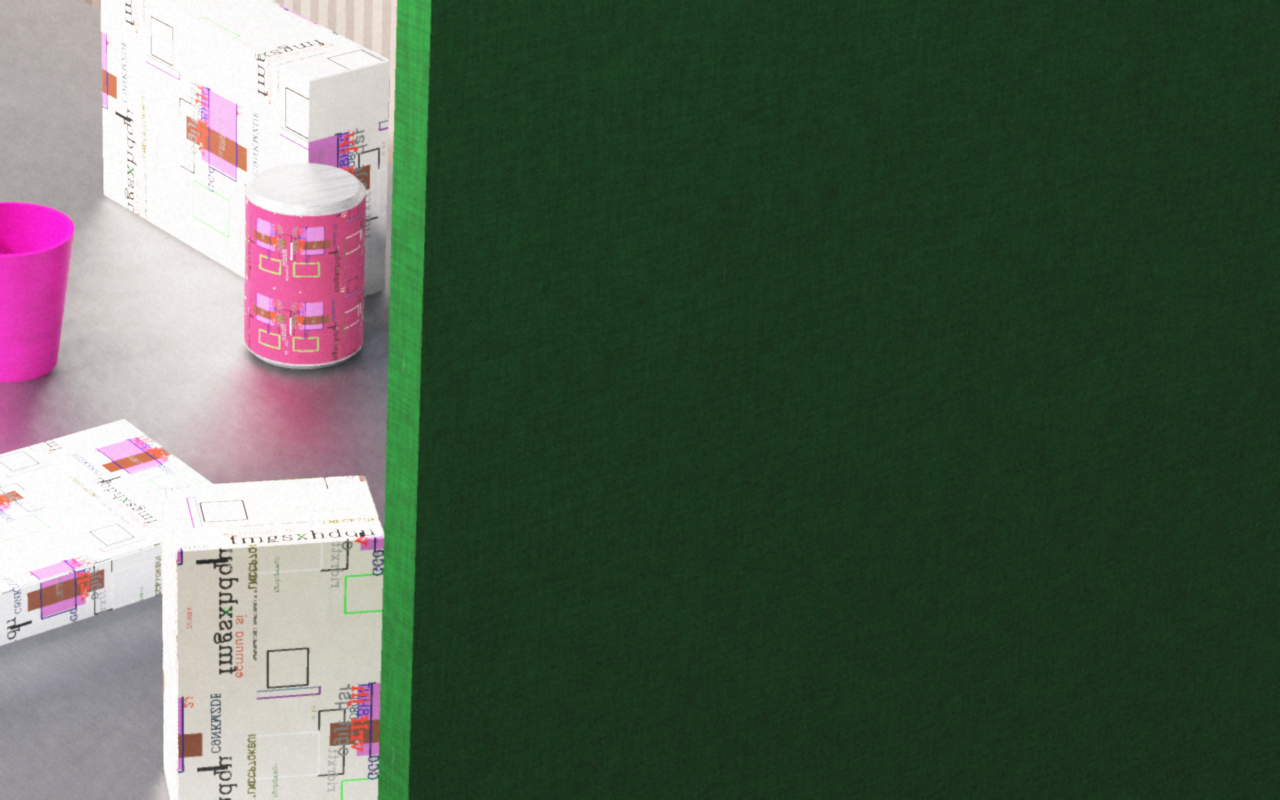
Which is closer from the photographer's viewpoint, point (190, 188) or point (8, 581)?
point (8, 581)

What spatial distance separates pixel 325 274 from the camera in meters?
2.15

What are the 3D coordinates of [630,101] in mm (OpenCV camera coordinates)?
(-4, -115, 1364)

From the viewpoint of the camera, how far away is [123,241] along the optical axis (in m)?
2.33

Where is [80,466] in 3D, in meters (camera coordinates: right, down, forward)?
(-0.315, 0.037, 1.985)

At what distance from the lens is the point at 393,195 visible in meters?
1.33

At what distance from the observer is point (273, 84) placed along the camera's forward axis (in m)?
2.21

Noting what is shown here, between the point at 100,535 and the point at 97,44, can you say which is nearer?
the point at 100,535

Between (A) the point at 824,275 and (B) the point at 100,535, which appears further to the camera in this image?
(B) the point at 100,535

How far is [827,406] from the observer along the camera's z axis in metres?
1.51

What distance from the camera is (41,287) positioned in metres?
2.12

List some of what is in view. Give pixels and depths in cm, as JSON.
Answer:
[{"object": "box", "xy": [272, 640], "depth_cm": 168.0}]

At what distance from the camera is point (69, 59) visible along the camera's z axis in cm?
261.9

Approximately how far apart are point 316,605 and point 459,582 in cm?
28.8

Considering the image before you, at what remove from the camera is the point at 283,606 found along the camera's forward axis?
5.488ft

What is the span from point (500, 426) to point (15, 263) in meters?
0.79

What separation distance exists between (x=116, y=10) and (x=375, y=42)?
0.46m

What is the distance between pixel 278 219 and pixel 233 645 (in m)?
0.51
